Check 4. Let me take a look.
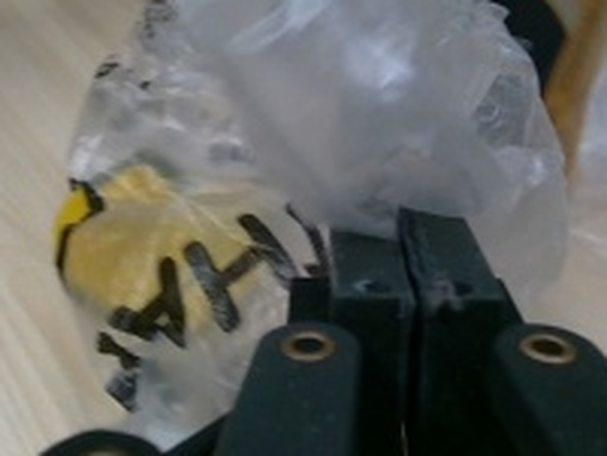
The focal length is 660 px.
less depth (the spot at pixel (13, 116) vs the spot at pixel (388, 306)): the spot at pixel (388, 306)
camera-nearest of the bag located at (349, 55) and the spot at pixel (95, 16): the bag located at (349, 55)
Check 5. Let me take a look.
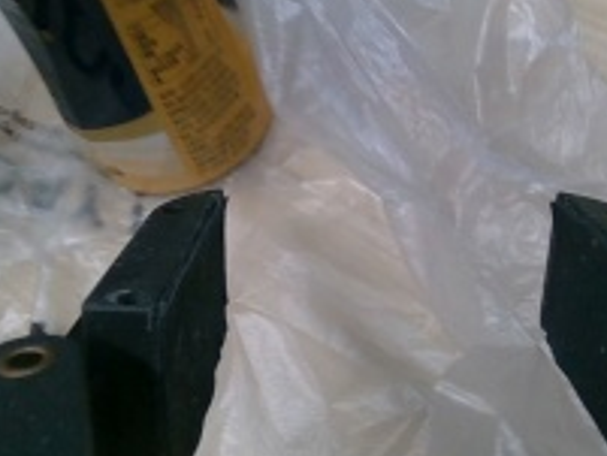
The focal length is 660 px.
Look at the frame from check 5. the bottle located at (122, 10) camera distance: 13.4 centimetres
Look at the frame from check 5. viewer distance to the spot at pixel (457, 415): 14.9 centimetres
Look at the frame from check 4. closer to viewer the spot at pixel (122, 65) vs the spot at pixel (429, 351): the spot at pixel (429, 351)
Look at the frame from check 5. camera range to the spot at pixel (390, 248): 17.0 centimetres
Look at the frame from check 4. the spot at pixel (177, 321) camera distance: 18.2 centimetres
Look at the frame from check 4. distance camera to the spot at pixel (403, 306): 8.1 centimetres
